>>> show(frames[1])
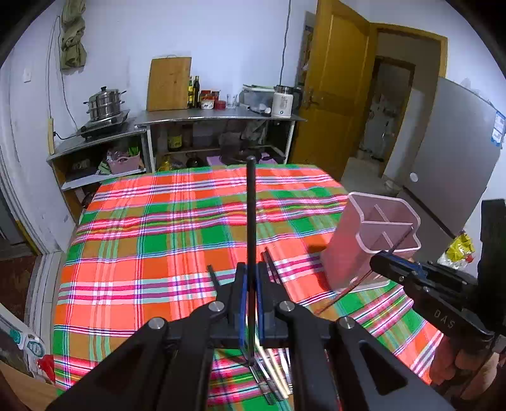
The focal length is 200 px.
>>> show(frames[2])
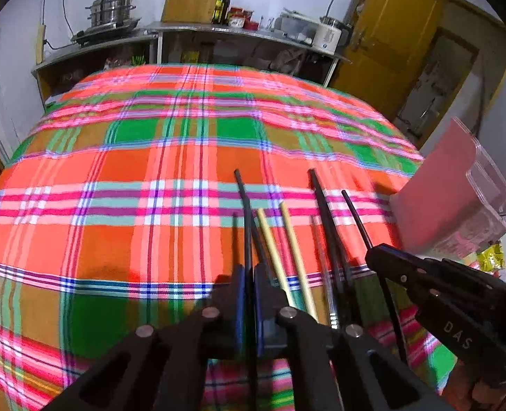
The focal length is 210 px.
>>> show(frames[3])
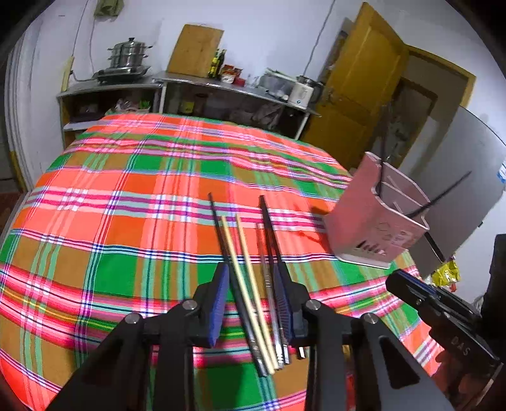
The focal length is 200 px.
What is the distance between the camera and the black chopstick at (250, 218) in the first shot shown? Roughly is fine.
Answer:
About 10 centimetres.
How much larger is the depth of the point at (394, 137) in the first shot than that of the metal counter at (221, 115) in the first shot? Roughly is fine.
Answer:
About 105 centimetres.
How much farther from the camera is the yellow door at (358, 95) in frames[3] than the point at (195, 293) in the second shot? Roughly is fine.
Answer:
113 centimetres.
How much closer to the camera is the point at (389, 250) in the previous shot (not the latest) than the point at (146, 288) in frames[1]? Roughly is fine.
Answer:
12 centimetres.
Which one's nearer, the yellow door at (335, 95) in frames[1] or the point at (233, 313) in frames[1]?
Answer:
The point at (233, 313) in frames[1].
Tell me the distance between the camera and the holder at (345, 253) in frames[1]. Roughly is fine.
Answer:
About 27 centimetres.
